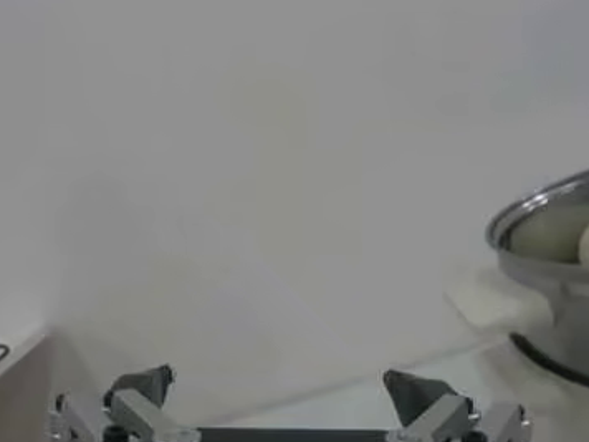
The real-world distance between the spot at (201, 254) and the spot at (416, 95) is approximately 32.2 cm.
The segment joining the spot at (556, 76) and the spot at (32, 17) has a length of 62.4 cm.
The spot at (416, 95) has a depth from the camera of 65.0 cm.
The spot at (366, 235) and the spot at (113, 272) sit about 32.6 cm from each other.
